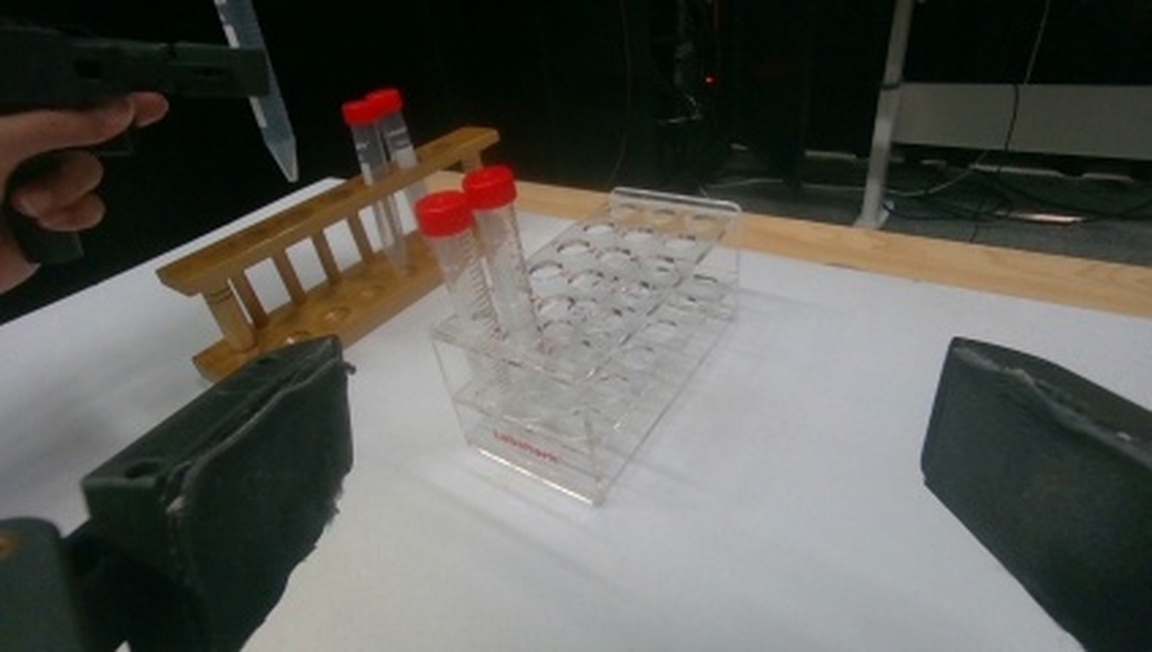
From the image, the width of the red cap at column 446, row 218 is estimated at 2.0 cm.
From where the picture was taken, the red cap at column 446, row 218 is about 21.9 cm away.
